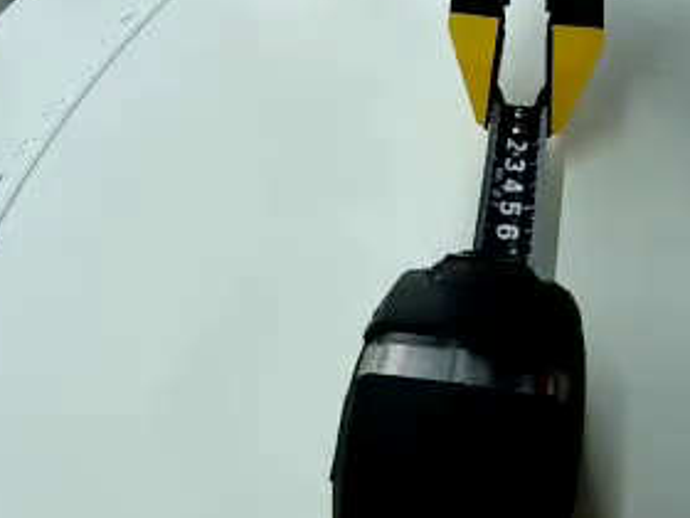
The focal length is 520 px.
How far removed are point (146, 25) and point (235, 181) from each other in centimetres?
27.5

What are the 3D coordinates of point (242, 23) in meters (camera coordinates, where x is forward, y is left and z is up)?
(0.362, 0.085, 0.175)

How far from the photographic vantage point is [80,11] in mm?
540

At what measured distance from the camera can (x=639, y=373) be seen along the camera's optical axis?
0.500 ft

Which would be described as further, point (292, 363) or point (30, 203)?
point (30, 203)

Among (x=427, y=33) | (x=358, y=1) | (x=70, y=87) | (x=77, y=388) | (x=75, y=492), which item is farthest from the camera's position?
(x=70, y=87)

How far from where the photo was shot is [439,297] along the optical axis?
3.70 inches

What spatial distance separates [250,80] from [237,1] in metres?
0.135

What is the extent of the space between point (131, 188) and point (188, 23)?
0.189m

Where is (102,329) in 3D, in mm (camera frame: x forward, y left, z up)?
(229, 117, -30)

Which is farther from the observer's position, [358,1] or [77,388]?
[358,1]

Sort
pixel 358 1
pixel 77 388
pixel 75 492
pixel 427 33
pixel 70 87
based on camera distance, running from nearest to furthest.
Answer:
pixel 75 492, pixel 77 388, pixel 427 33, pixel 358 1, pixel 70 87

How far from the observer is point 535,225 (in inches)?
7.70

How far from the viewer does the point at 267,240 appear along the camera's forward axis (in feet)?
0.749

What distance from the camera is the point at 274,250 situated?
224 millimetres

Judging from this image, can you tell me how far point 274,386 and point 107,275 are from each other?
119mm

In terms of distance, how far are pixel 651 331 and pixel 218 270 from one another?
0.178 metres

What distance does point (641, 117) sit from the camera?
216mm

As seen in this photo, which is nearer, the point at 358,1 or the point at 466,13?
the point at 466,13

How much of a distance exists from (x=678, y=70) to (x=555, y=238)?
14.3 cm

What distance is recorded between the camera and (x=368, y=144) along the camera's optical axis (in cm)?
24.6

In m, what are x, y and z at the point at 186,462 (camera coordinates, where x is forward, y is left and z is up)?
(0.180, 0.063, -0.073)

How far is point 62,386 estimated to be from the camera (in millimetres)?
218
